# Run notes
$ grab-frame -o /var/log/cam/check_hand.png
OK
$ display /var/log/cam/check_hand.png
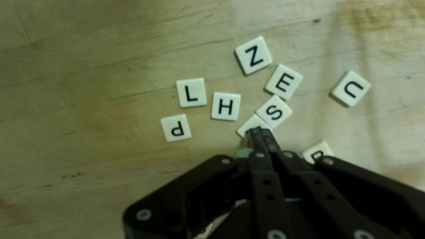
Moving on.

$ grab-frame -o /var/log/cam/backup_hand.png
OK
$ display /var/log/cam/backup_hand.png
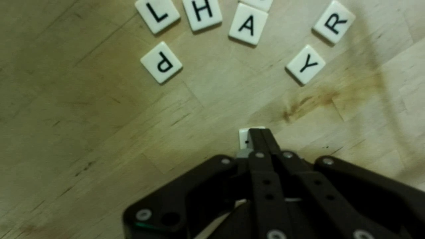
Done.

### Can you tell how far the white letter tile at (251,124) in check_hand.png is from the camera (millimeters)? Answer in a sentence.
From the look of it, the white letter tile at (251,124) in check_hand.png is 173 millimeters from the camera.

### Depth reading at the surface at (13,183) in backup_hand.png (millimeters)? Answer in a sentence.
In camera coordinates, the surface at (13,183) in backup_hand.png has a depth of 177 millimeters.

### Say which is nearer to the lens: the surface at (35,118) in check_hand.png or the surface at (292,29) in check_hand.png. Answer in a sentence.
Between the surface at (35,118) in check_hand.png and the surface at (292,29) in check_hand.png, the one closer to the camera is the surface at (292,29) in check_hand.png.

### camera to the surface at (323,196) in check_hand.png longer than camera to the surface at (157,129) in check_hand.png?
no

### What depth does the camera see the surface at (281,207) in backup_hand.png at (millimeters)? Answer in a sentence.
Looking through the camera, the surface at (281,207) in backup_hand.png is about 82 millimeters away.

